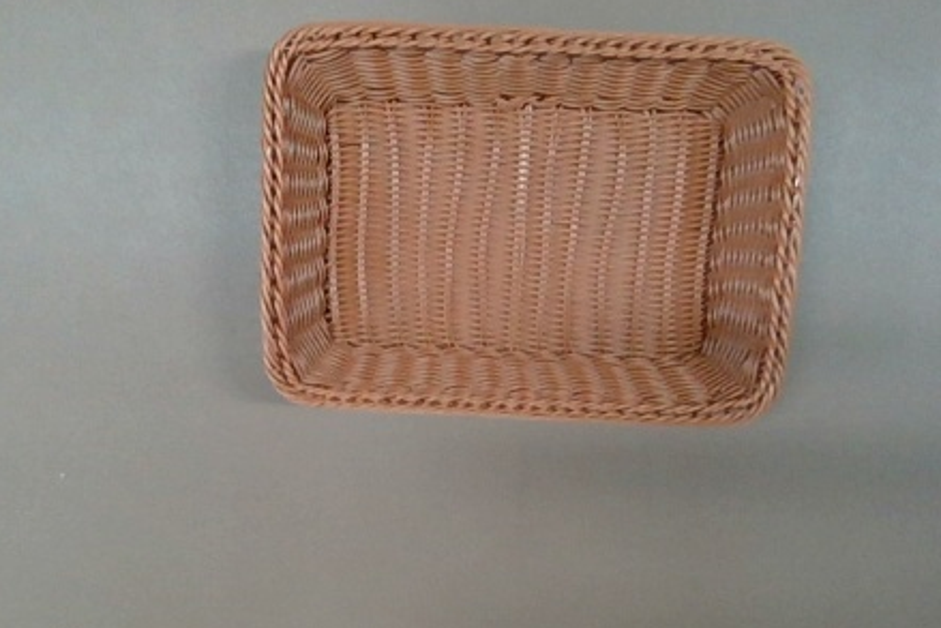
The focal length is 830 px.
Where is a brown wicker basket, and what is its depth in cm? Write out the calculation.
Pixel: (524, 221)
Opposite edges: (264, 211), (797, 235)
Apparent size = sqrt((797 - 264)^2 + (235 - 211)^2) = 534 px
Physical size: about 34.3 cm
Depth = focal length * physical size / apparent size = 830 * 34.3 / 534 = 53.3 cm
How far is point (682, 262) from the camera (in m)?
0.591
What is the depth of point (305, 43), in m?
0.520
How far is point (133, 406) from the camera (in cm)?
62.1
